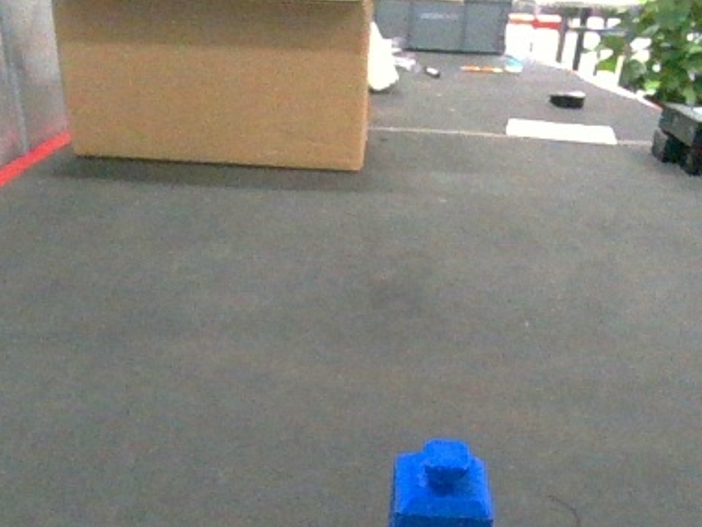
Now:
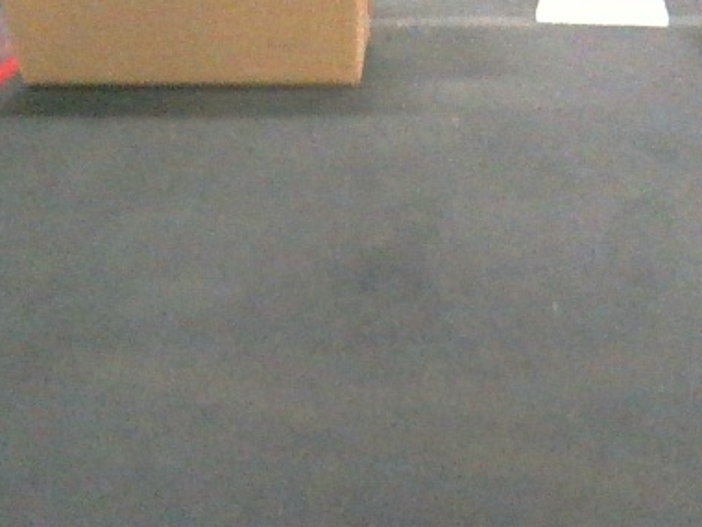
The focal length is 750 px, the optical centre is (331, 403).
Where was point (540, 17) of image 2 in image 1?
[509, 132]
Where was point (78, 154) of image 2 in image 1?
[126, 207]
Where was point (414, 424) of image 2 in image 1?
[421, 390]
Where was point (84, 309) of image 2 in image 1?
[148, 310]
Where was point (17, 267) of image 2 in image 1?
[87, 280]
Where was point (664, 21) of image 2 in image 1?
[611, 141]
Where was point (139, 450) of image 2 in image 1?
[207, 398]
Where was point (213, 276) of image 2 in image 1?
[251, 293]
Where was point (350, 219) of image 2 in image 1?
[359, 261]
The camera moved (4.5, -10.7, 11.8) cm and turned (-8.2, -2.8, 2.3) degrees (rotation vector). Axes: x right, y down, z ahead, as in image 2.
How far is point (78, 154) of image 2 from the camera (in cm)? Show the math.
In image 1: (126, 207)
Lens distortion: small
Corrected for the turn = (126, 207) rotated by (8.2, 2.8, -2.3) degrees = (146, 99)
Shift in x = 146 − 78 = 68 px
Pixels from centre = 146 − 331 = -185 px
Depth = (focal length × move right − pixels from centre × move ahead) ÷ shift = (750 × 4.5 − (-185) × 11.8) ÷ 68 = (3375 − (-2183)) ÷ 68 = 5558 ÷ 68 = 81.7 cm
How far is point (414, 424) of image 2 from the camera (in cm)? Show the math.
In image 1: (421, 390)
Lens distortion: small
Corrected for the turn = (421, 390) rotated by (8.2, 2.8, -2.3) degrees = (457, 277)
Shift in y = 277 − 424 = -147 px
Pixels from centre = 277 − 403 = -126 px
Depth = (focal length × move down − pixels from centre × move ahead) ÷ shift = (750 × (-10.7) − (-126) × 11.8) ÷ (-147) = (-8025 − (-1486.8)) ÷ (-147) = -6538.2 ÷ (-147) = 44.5 cm
